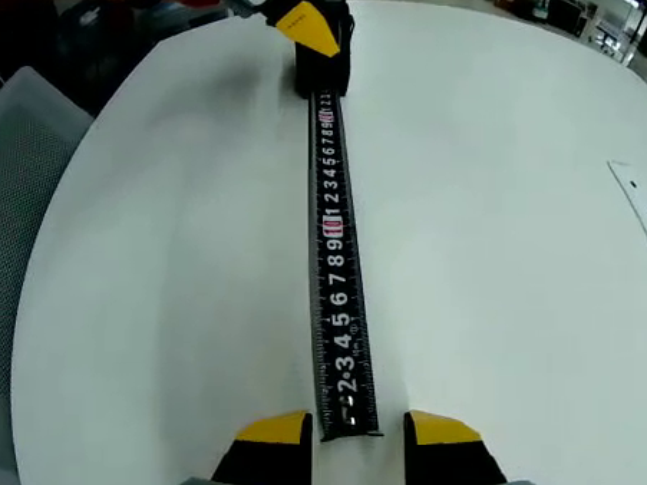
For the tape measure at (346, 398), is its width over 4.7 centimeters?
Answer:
no
